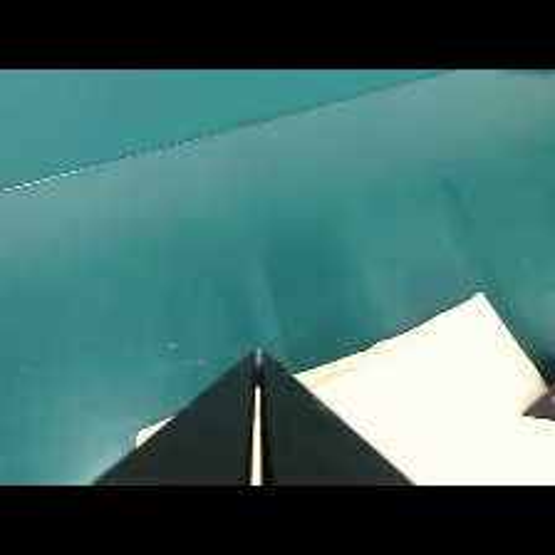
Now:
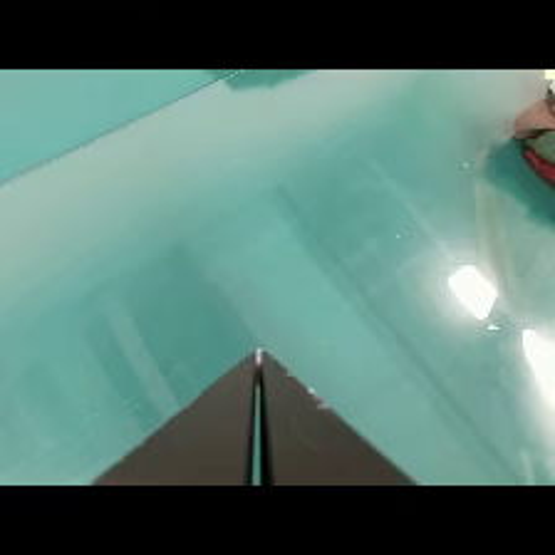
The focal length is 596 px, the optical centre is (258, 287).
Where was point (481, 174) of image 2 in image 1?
out of view
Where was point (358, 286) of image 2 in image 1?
out of view
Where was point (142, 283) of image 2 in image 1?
[396, 251]
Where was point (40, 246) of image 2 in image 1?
[302, 193]
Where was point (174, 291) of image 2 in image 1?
[428, 266]
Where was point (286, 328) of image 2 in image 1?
[541, 331]
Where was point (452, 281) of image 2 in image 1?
out of view
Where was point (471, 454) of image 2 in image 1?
out of view
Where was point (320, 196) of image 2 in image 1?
out of view
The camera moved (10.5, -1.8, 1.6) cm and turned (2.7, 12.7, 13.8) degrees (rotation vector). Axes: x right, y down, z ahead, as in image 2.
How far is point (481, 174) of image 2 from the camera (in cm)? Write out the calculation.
Match in image 1: out of view, so can't triangulate
Depth ≈ 62.4 cm
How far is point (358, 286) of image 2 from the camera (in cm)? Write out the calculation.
Match in image 1: out of view, so can't triangulate
Depth ≈ 54.9 cm
